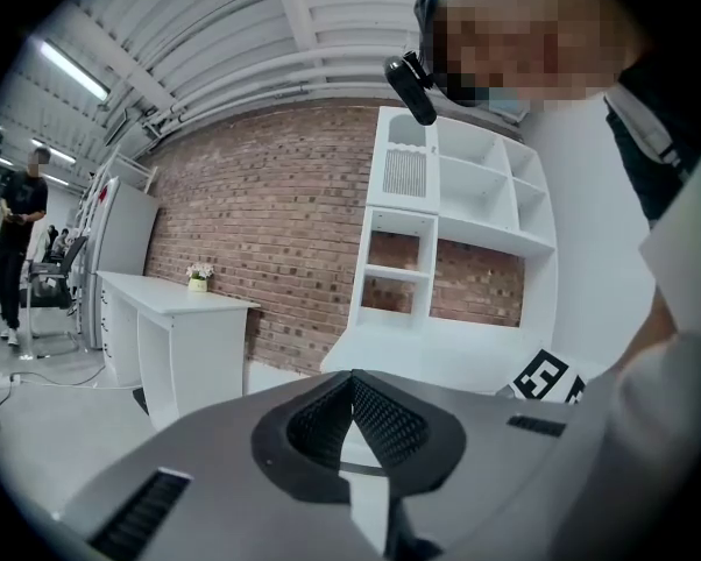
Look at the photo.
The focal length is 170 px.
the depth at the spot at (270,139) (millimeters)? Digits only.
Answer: 1095
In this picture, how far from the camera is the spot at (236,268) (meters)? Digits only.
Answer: 1.028
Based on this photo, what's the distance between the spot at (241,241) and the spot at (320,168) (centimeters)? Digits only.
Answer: 71.9
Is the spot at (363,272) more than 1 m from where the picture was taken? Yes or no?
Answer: No.
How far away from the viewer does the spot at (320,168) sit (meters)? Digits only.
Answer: 1.026
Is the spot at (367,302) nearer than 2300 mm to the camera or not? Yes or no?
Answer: Yes.
